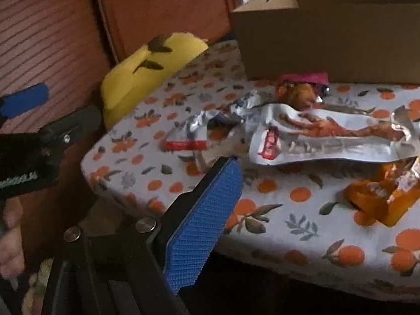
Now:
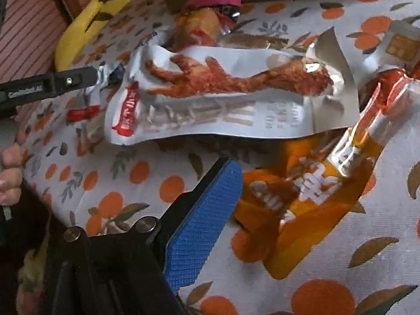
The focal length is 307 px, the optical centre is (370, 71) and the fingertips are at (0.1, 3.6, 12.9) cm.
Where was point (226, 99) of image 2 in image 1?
[347, 140]
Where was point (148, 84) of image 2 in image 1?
[286, 128]
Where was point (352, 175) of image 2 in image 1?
out of view
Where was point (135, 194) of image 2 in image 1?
[266, 199]
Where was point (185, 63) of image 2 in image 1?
[313, 118]
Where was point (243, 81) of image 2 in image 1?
[356, 131]
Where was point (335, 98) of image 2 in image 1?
[407, 143]
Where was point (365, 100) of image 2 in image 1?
out of view
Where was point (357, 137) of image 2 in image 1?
out of view
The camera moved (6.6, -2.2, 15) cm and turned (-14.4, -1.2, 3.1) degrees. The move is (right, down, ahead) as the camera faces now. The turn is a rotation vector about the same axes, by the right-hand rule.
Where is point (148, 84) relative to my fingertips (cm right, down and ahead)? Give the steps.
Match in image 1: (286, 128)
Lens distortion: too large to triangulate
Estimated depth ≈ 16.1 cm
Right of the camera ≈ -14.3 cm
Down from the camera ≈ 0.8 cm
Offset = (right, down, depth) − fingertips = (-14.3, 0.8, 16.1) − (0.1, 3.6, 12.9) = (-14.4, -2.8, 3.2) cm
Between the fingers? no
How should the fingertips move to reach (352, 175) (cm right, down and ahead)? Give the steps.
Match in image 1: out of view, so can't triangulate
Estimated depth ≈ 13.6 cm
Right of the camera ≈ -0.8 cm
Down from the camera ≈ 4.8 cm
Offset = (right, down, depth) − fingertips = (-0.8, 4.8, 13.6) − (0.1, 3.6, 12.9) = (-0.9, 1.2, 0.7) cm
Between the fingers? maybe
